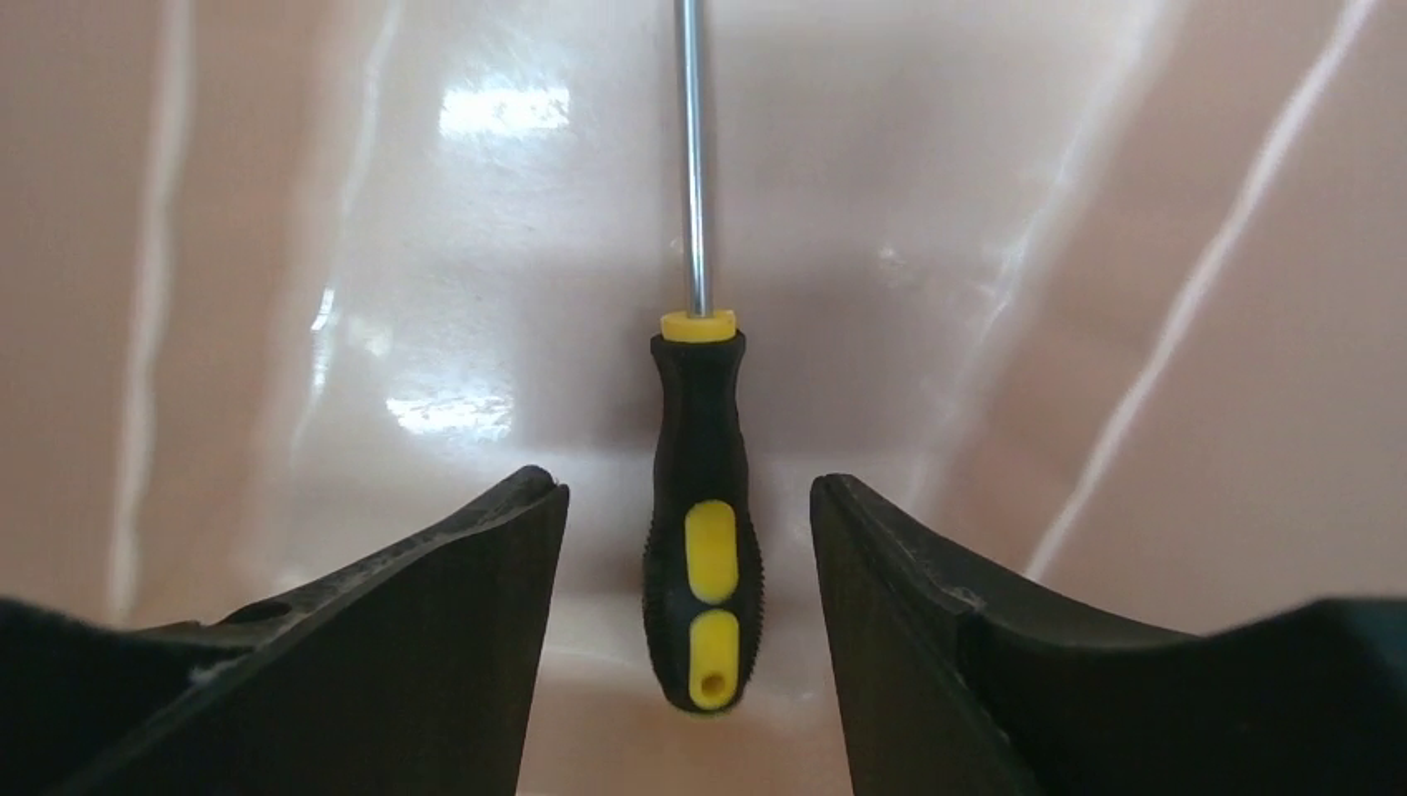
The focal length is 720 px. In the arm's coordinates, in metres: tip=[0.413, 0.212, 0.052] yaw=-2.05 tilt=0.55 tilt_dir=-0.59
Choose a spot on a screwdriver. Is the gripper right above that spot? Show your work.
Screwdriver: pixel (704, 548)
Spot straight below the gripper: (683, 461)
Gap right in the picture ≈ 0.004 m
Gap up in the picture ≈ -0.018 m
Picture right, in the arm's axes = (cos(yaw), sin(yaw)) = (cos(-2.05), sin(-2.05)) = (-0.461, -0.887)
Picture up, in the arm's axes = (-sin(yaw), cos(yaw)) = (0.887, -0.461)
Move = gap right × picture right + gap up × picture up = 0.004 × (-0.461, -0.887) + (-0.018) × (0.887, -0.461) = (-0.018, 0.005) m
Target = tip + move = (0.413, 0.212) + (-0.018, 0.005) = (0.395, 0.217) m
Length of the move = √((-0.018)² + 0.005²) = 0.019 m
Lined up (within 0.02 m)? 0.019 < 0.02, so yes
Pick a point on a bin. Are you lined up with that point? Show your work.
Bin: pixel (1079, 249)
Spot straight below the gripper: (683, 461)
Gap right in the picture ≈ 0.095 m
Gap up in the picture ≈ 0.045 m
Picture right, in the arm's axes = (cos(yaw), sin(yaw)) = (cos(-2.05), sin(-2.05)) = (-0.461, -0.887)
Picture up, in the arm's axes = (-sin(yaw), cos(yaw)) = (0.887, -0.461)
Move = gap right × picture right + gap up × picture up = 0.095 × (-0.461, -0.887) + 0.045 × (0.887, -0.461) = (-0.004, -0.105) m
Target = tip + move = (0.413, 0.212) + (-0.004, -0.105) = (0.409, 0.107) m
Length of the move = √((-0.004)² + (-0.105)²) = 0.105 m
Lined up (within 0.02 m)? 0.105 ≥ 0.02, so no
